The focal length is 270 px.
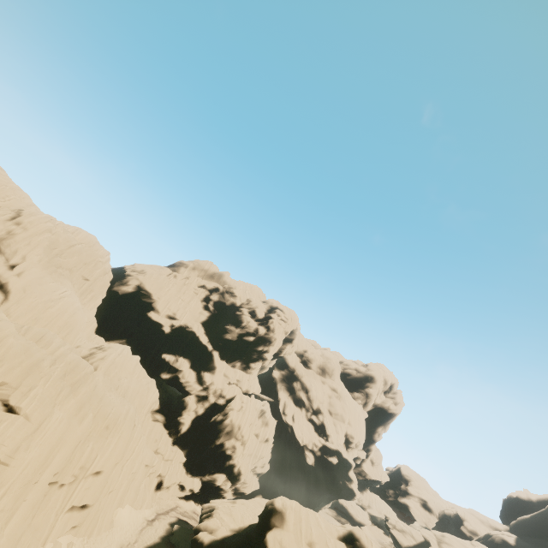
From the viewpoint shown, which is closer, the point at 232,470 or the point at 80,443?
the point at 80,443

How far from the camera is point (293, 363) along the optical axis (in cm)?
7888

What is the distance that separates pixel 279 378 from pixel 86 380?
54.9 meters

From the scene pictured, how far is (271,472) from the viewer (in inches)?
2128

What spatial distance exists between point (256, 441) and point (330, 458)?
16.6 meters

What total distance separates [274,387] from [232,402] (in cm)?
2757

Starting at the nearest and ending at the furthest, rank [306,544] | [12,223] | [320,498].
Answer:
[306,544]
[12,223]
[320,498]

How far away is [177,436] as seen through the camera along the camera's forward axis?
42.8 meters

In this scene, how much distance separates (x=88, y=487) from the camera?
25172 mm

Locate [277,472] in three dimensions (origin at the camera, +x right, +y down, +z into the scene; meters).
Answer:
(0.76, 39.25, 54.25)

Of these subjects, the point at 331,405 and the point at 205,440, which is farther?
the point at 331,405

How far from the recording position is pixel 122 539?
27.7m

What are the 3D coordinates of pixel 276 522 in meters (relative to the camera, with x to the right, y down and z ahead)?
(0.26, 21.29, 23.45)

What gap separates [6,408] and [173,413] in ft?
94.3

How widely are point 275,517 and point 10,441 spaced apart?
20925 millimetres

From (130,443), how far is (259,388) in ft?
91.7

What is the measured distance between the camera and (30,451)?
18.5 m

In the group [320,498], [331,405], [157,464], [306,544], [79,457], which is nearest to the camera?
[306,544]

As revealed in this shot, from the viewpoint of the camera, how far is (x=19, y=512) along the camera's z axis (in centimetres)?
1906

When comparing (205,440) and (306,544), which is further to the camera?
(205,440)

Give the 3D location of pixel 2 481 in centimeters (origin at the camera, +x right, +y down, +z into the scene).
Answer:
(-1658, 1271, 1677)

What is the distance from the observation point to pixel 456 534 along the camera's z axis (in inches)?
2783

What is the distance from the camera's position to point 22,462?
1795 centimetres
